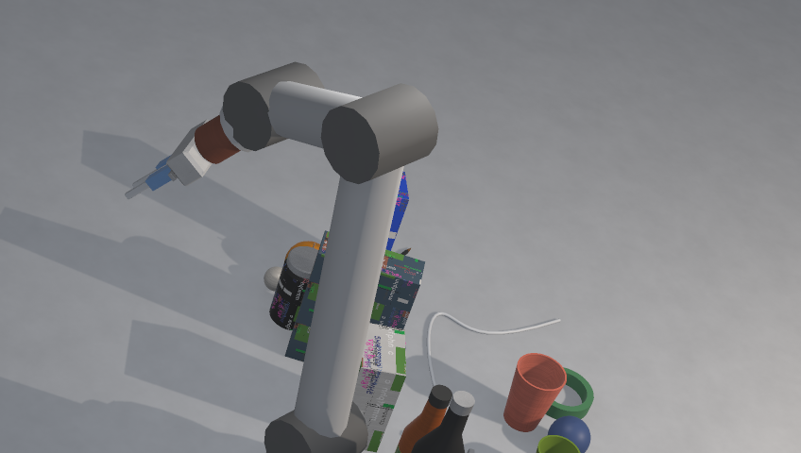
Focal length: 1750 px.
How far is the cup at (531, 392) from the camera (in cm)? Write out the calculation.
Real size: about 12.3 cm
Opposite edges: (514, 427), (549, 356)
Apparent size = sqrt((549 - 514)^2 + (427 - 356)^2) = 79 px
Distance from the camera = focal length * real size / apparent size = 1750 * 12.3 / 79 = 272.5 cm
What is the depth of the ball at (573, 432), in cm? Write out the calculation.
Real size: about 6.0 cm
Opposite edges: (555, 421), (589, 441)
Apparent size = sqrt((589 - 555)^2 + (441 - 421)^2) = 39 px
Distance from the camera = focal length * real size / apparent size = 1750 * 6.0 / 39 = 269.2 cm
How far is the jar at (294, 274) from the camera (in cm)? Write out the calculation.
Real size: about 13.4 cm
Opposite edges: (279, 324), (304, 246)
Apparent size = sqrt((304 - 279)^2 + (324 - 246)^2) = 82 px
Distance from the camera = focal length * real size / apparent size = 1750 * 13.4 / 82 = 286.0 cm
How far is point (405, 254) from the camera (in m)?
2.974
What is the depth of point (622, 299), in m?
3.049
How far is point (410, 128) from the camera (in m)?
2.127
